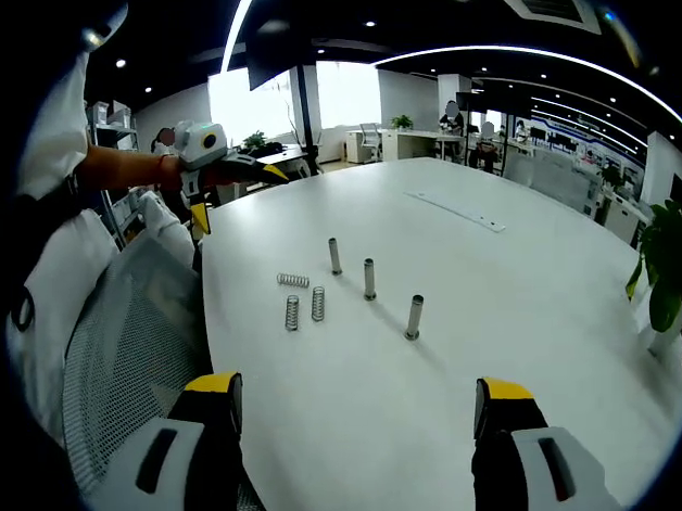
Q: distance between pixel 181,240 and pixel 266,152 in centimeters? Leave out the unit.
169.5
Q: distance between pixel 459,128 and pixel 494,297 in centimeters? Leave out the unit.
450.4
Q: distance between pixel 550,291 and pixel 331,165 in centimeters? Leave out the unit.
489.3
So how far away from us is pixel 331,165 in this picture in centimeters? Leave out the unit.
469.4
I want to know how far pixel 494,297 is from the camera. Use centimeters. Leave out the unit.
27.2
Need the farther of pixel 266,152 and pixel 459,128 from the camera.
pixel 459,128
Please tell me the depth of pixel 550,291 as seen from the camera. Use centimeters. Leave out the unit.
25.9
